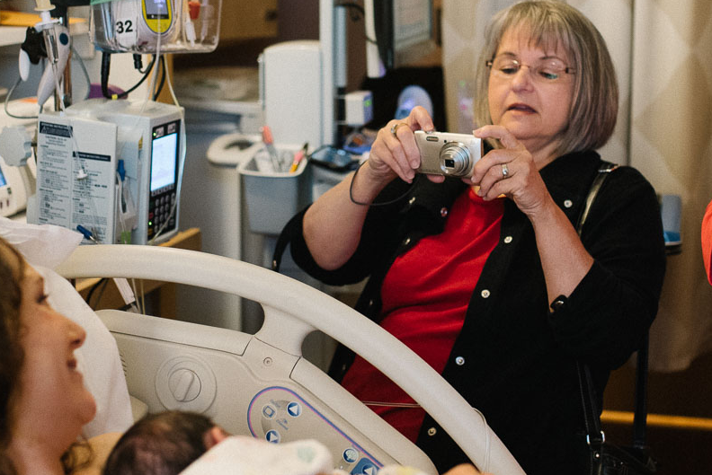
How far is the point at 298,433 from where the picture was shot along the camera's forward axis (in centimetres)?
162

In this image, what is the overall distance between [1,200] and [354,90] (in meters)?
1.61

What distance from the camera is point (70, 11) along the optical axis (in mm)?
2343

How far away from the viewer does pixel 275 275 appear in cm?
158

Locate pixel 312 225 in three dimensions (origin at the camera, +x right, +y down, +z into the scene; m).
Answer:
(-0.08, -0.02, 2.00)

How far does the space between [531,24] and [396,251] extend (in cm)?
46

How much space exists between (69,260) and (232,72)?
1.59 m

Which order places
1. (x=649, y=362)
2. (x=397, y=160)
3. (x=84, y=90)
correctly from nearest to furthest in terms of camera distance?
(x=397, y=160)
(x=84, y=90)
(x=649, y=362)

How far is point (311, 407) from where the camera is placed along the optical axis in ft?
5.29

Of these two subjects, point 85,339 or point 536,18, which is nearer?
point 85,339

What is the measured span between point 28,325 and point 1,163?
39.8 inches

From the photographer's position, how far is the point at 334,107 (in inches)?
107

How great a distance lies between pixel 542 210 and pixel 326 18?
3.42 ft

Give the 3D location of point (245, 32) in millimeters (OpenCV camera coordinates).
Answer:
(-336, -627, 3448)

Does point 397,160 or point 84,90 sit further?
point 84,90

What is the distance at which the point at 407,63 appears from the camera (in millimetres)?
2904

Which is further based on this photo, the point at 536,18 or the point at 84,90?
the point at 84,90

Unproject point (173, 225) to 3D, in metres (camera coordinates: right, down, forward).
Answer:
(-0.33, -0.02, 2.11)

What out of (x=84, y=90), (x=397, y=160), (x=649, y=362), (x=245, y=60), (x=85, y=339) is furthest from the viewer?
(x=245, y=60)

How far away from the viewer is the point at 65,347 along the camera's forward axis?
1.31 m

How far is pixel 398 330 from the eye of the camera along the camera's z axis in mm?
1952

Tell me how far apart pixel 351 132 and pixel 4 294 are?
1657mm

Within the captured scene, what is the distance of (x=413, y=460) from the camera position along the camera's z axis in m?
1.63
